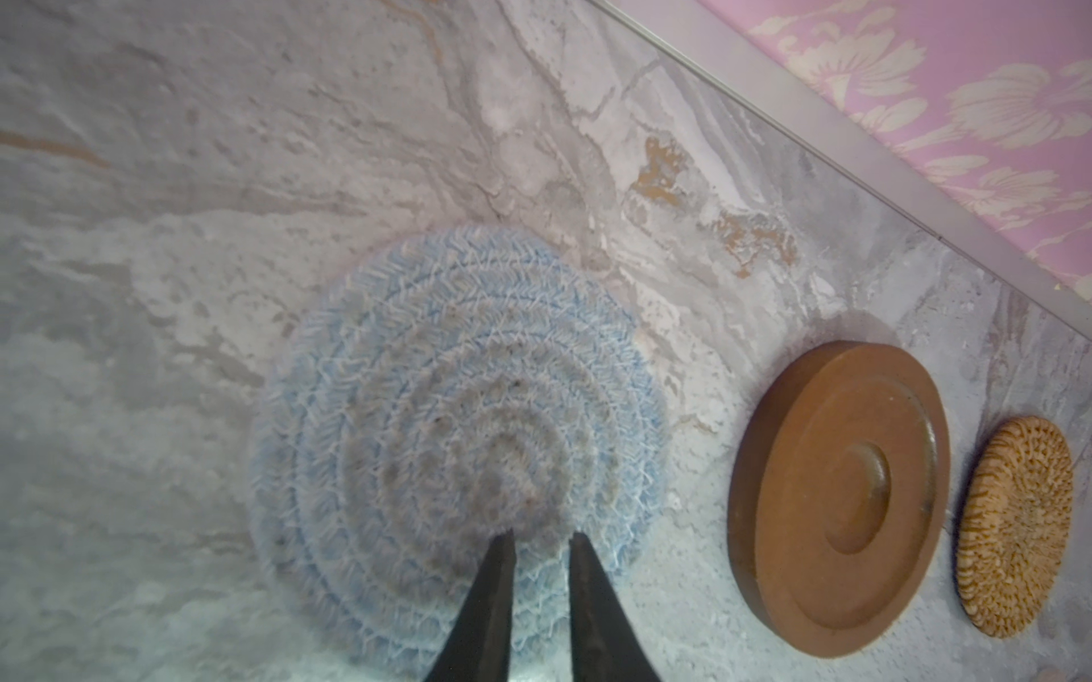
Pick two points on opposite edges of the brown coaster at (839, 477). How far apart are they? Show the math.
Physical size ≈ 10.6 cm
Opposite edges: (810, 653), (865, 343)
Size in pixels = √((865 - 810)² + (653 - 343)²) = 315 px
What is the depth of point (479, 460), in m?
0.095
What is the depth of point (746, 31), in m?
0.143
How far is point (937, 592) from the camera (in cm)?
18.3
